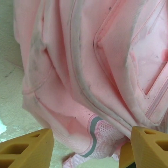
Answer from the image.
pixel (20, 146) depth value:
0.074 m
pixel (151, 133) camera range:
0.077 m
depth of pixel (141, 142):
0.075 m
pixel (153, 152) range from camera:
0.061 m
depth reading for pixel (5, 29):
0.128 m
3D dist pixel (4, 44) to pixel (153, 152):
0.144 m
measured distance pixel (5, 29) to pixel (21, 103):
0.074 m
